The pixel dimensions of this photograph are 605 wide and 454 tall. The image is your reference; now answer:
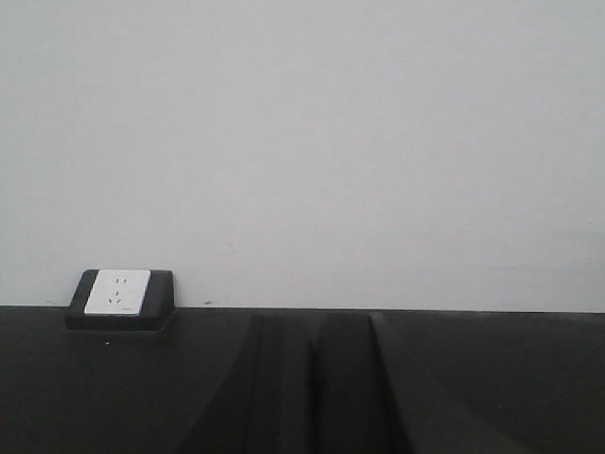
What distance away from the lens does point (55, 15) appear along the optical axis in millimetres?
787

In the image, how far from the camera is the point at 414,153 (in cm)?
82.2

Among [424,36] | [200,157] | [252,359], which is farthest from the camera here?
[200,157]

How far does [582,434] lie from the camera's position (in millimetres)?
573

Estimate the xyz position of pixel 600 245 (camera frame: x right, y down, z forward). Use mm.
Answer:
(490, 30, 854)

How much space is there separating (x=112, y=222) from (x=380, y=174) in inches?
17.47

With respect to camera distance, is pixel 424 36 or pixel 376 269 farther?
pixel 376 269

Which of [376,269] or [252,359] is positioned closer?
[252,359]

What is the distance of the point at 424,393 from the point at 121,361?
2.328ft

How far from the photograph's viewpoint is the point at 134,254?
87.8 centimetres

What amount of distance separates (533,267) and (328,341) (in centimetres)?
85.0

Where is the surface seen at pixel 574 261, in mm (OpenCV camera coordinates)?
(451, 57, 862)

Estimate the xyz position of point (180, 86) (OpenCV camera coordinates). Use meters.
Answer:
(-0.188, -0.217, 0.807)

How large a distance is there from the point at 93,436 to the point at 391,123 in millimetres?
581

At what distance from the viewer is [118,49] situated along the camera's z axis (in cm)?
79.6

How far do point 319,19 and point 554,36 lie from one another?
0.354 metres

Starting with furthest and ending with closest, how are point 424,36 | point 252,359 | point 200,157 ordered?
point 200,157 → point 424,36 → point 252,359

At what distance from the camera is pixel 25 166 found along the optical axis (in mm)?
844

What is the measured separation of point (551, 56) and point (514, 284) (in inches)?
14.49

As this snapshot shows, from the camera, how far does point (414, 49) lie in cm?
78.3

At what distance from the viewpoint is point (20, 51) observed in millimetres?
800

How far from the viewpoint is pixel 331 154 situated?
32.53 inches
